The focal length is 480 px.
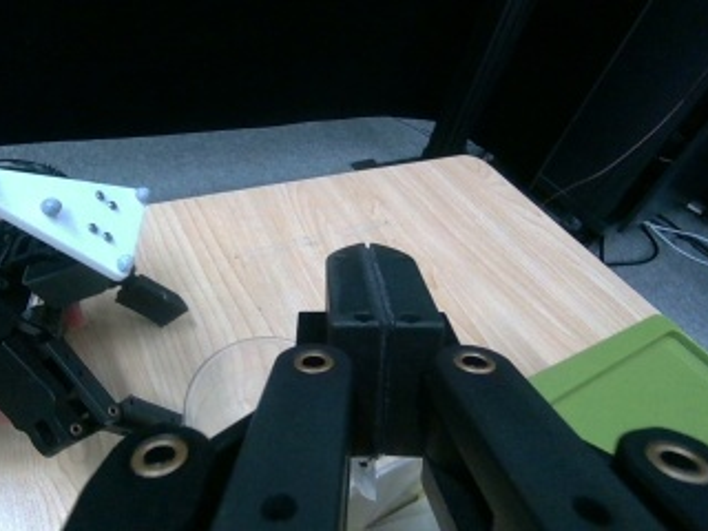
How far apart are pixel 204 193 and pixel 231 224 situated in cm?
92.6

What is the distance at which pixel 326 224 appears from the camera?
16.90 inches

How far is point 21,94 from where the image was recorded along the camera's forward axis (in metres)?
1.076

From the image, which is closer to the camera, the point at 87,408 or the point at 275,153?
the point at 87,408

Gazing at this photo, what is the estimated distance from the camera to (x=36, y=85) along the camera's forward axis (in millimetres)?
1079

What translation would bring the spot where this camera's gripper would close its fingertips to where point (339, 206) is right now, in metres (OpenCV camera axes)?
(-0.014, -0.061, 0.339)

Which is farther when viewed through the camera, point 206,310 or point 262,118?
point 262,118

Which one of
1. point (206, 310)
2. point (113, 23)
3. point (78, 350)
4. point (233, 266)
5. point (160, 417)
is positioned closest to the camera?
point (160, 417)

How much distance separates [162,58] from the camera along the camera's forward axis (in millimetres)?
1176

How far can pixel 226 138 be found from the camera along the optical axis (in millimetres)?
1471

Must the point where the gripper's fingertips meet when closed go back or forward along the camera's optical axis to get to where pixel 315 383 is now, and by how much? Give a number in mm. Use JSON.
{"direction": "back", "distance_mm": 45}

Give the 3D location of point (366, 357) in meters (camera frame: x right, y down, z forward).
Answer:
(0.002, 0.015, 0.081)

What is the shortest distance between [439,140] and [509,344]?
1.210m

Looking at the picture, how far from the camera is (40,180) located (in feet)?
0.554

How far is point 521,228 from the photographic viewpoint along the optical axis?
0.498m

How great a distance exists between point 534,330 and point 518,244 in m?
0.109

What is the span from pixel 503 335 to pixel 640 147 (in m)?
1.129

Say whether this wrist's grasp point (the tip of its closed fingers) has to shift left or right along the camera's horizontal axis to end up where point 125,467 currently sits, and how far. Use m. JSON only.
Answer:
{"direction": "left", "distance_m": 0.026}

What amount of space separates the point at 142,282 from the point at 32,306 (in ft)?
0.280

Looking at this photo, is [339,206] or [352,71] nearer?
[339,206]

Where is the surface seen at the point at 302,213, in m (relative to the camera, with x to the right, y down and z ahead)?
(-0.047, -0.047, 0.432)

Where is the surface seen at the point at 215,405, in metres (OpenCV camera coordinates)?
(-0.062, 0.063, 0.212)

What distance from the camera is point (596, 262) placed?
0.488 m

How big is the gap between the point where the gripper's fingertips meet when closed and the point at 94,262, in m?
0.119

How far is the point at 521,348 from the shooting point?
382 millimetres

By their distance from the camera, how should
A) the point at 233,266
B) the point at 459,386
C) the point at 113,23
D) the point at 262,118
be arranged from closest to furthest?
the point at 459,386
the point at 233,266
the point at 113,23
the point at 262,118

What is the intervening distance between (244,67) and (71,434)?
127.3cm
